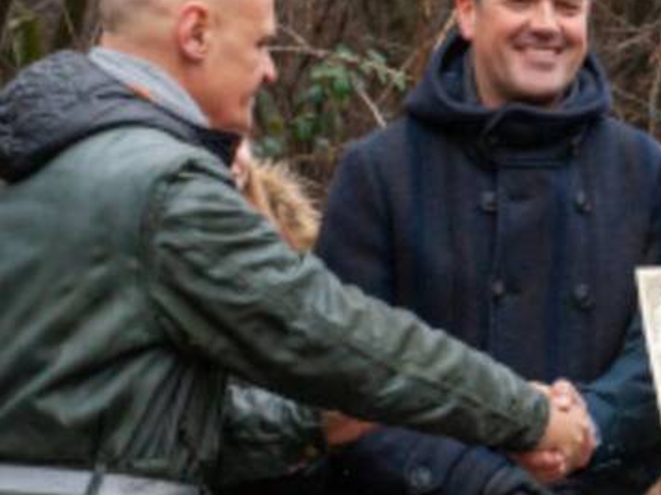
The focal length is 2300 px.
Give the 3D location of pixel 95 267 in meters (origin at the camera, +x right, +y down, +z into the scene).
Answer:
(-0.36, 0.03, 3.57)

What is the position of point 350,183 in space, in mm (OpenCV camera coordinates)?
(40, -126, 4510)

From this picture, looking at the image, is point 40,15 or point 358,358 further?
point 40,15

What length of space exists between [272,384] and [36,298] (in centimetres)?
40

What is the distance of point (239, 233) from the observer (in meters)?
3.59

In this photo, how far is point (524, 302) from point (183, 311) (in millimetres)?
1035

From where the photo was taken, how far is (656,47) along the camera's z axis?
26.8 ft

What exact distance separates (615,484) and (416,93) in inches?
34.1

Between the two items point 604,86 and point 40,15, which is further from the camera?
point 40,15

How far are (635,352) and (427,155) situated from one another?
563 mm

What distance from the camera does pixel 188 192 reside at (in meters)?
3.56

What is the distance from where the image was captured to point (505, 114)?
4419 millimetres

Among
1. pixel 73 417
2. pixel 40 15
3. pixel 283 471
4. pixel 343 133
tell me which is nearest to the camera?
pixel 73 417

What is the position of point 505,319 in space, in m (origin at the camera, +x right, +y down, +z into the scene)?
(0.34, 0.14, 4.42)

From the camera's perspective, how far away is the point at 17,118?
3.73 meters

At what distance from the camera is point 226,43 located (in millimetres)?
3867

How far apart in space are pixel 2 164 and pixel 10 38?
21.9 feet

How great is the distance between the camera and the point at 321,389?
3.72 metres

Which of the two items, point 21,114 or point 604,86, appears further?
point 604,86

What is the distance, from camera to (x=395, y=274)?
177 inches

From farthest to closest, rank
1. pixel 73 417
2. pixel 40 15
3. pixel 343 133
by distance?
pixel 40 15 → pixel 343 133 → pixel 73 417

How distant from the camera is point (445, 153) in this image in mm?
4501

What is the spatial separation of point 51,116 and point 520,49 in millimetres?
1134
